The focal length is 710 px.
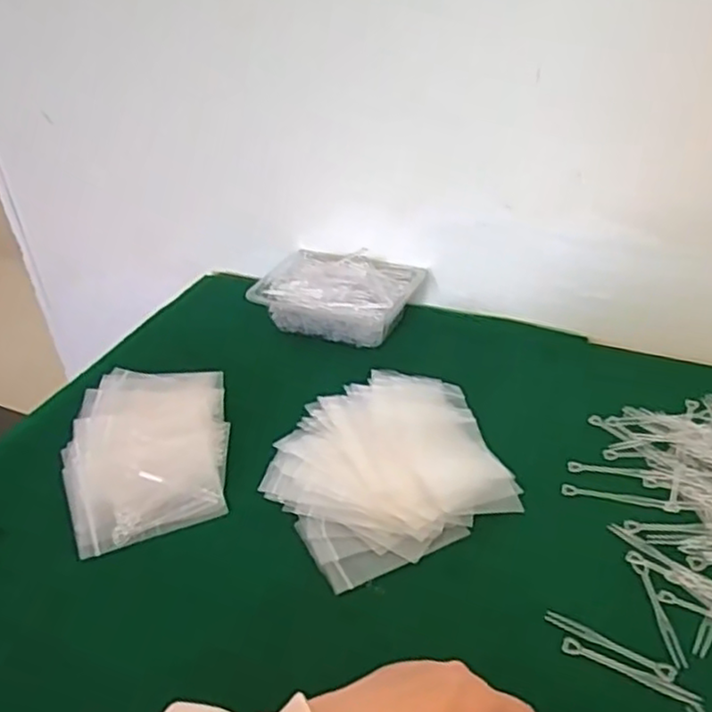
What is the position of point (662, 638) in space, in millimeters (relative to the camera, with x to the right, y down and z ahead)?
(207, 191, 481)

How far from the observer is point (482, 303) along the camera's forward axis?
80.0 cm

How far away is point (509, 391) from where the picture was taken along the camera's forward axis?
0.700m

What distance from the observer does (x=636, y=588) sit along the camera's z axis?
513 millimetres

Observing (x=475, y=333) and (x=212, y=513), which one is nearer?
(x=212, y=513)

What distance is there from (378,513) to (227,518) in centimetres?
12.8

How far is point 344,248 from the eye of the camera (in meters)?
0.855

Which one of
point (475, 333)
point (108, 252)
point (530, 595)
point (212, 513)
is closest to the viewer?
point (530, 595)

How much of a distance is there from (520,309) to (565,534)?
29.4 cm

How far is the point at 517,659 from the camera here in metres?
0.483

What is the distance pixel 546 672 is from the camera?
476mm

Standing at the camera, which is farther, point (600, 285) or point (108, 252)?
point (108, 252)

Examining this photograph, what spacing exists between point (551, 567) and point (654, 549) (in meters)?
0.080

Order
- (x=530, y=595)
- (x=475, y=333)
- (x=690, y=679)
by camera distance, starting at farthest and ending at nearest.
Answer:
(x=475, y=333), (x=530, y=595), (x=690, y=679)

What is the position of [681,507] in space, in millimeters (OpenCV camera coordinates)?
(259, 121, 566)

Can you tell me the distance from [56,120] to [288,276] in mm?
390

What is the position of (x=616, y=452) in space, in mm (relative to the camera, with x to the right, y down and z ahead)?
(230, 85, 625)

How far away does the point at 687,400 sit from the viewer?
663 millimetres

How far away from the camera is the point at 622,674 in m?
0.465

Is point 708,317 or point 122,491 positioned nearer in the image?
point 122,491

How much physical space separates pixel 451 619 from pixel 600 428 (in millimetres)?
244

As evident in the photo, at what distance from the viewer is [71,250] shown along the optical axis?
1037mm

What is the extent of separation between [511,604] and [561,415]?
0.713ft
